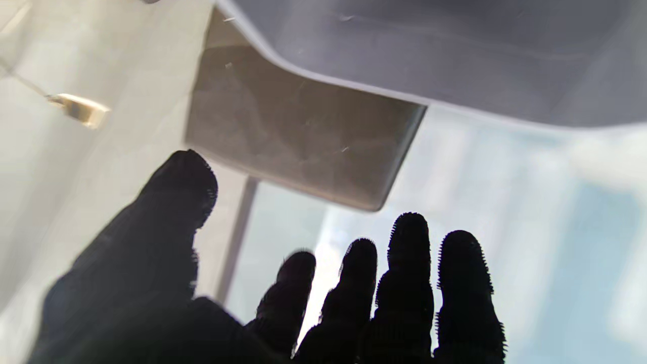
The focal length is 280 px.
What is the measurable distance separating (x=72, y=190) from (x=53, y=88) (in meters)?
0.288

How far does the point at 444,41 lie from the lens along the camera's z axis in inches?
8.34

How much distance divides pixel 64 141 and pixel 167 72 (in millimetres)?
472

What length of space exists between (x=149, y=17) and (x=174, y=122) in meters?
0.329

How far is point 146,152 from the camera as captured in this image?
1.671 ft

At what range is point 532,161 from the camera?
0.782 ft

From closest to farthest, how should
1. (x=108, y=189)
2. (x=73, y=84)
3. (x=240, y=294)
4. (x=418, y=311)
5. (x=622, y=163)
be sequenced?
1. (x=418, y=311)
2. (x=622, y=163)
3. (x=240, y=294)
4. (x=108, y=189)
5. (x=73, y=84)

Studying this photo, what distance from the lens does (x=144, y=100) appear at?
21.29 inches

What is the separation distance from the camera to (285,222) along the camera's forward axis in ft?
1.130

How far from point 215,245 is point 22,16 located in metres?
0.857

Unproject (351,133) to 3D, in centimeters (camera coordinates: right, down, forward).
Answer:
(4.0, -6.4, 31.6)

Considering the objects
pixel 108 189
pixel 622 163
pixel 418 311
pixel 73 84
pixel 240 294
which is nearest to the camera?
pixel 418 311

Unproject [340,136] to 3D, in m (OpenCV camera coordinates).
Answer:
(0.028, -0.061, 0.321)

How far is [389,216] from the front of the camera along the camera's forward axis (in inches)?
11.31

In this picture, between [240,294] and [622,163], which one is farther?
[240,294]

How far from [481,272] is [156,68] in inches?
24.51

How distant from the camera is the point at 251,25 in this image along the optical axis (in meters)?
0.156

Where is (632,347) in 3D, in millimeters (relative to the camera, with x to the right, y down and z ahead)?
(238, 119, 201)

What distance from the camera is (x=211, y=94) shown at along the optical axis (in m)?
0.430

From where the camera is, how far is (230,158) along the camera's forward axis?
1.304 ft

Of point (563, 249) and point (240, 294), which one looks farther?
point (240, 294)

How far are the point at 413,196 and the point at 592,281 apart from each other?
0.500ft

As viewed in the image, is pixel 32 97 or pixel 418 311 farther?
pixel 32 97
